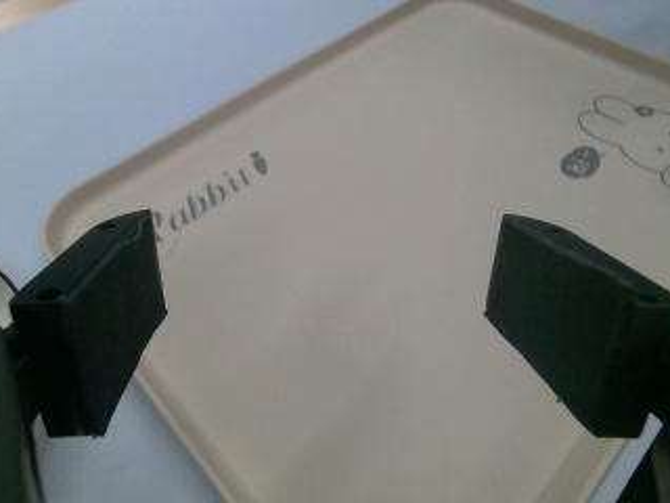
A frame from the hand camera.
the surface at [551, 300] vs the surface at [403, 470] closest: surface at [551, 300]
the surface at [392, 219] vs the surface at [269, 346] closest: surface at [269, 346]
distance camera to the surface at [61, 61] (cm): 33
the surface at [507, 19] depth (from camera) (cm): 37
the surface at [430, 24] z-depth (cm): 37
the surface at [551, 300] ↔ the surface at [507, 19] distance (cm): 35
